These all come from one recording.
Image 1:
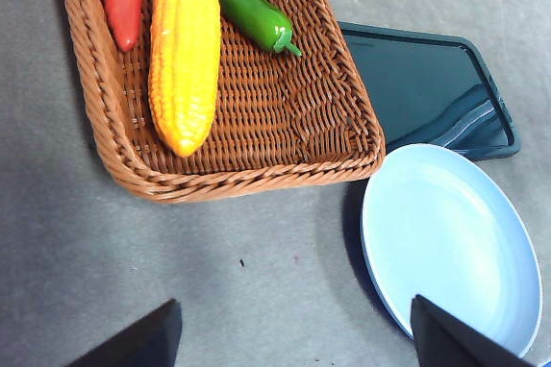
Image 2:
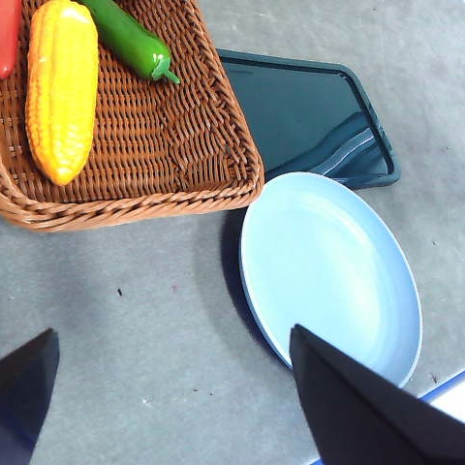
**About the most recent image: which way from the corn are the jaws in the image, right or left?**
right

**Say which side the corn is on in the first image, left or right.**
left

